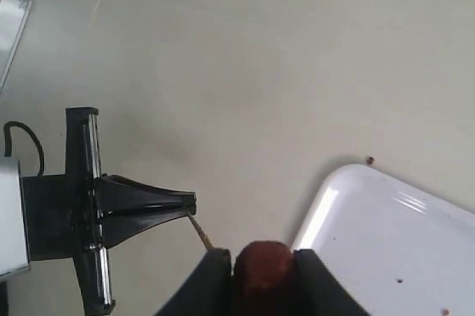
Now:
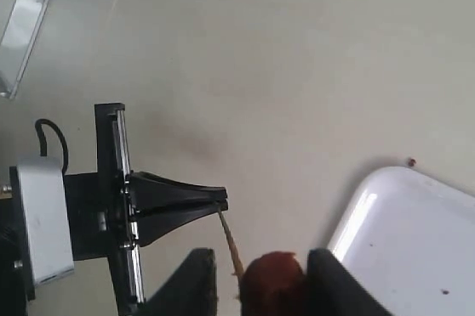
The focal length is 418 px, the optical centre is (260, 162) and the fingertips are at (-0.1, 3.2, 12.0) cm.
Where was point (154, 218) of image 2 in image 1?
[121, 221]
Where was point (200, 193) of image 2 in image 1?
[170, 197]
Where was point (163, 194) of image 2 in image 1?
[131, 197]
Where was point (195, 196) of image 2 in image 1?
[164, 200]
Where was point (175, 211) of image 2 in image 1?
[144, 215]
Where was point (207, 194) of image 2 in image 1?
[176, 198]
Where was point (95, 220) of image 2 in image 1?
[59, 221]
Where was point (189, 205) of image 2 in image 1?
[158, 208]
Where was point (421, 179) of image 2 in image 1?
[379, 176]
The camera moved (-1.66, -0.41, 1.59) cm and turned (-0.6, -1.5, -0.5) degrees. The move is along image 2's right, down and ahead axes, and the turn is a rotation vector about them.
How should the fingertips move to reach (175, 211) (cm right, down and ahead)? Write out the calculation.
In image 1: (144, 215)
Lens distortion: small
Without the rotation = (144, 215) rotated by (0.6, 1.5, 0.5) degrees = (155, 209)
Disparity in x = 155 − 175 = -20 px
Pixels from centre = 155 − 260 = -105 px
Depth = (focal length × move right − pixels from centre × move ahead) ÷ disparity = (418 × (-1.66) − (-105) × 1.59) ÷ (-20) = (-693.88 − (-166.95)) ÷ (-20) = -526.93 ÷ (-20) = 26.3 cm
Right of the camera = (x − centre x) × depth ÷ focal length = (175 − 260) × 26.3 ÷ 418 = -5.3 cm
Down from the camera = (y − centre y) × depth ÷ focal length = (211 − 162) × 26.3 ÷ 418 = 3.1 cm
Offset = (right, down, depth) − fingertips = (-5.3, 3.1, 26.3) − (-0.1, 3.2, 12.0) = (-5.2, -0.1, 14.3) cm
Would the fingertips close on that exact spot? no
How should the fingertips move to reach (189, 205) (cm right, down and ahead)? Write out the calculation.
In image 1: (158, 208)
Lens distortion: small
Without the rotation = (158, 208) rotated by (0.6, 1.5, 0.5) degrees = (169, 202)
Disparity in x = 169 − 189 = -20 px
Pixels from centre = 169 − 260 = -91 px
Depth = (focal length × move right − pixels from centre × move ahead) ÷ disparity = (418 × (-1.66) − (-91) × 1.59) ÷ (-20) = (-693.88 − (-144.69)) ÷ (-20) = -549.19 ÷ (-20) = 27.5 cm
Right of the camera = (x − centre x) × depth ÷ focal length = (189 − 260) × 27.5 ÷ 418 = -4.7 cm
Down from the camera = (y − centre y) × depth ÷ focal length = (205 − 162) × 27.5 ÷ 418 = 2.8 cm
Offset = (right, down, depth) − fingertips = (-4.7, 2.8, 27.5) − (-0.1, 3.2, 12.0) = (-4.6, -0.4, 15.5) cm
Would the fingertips close on that exact spot? no
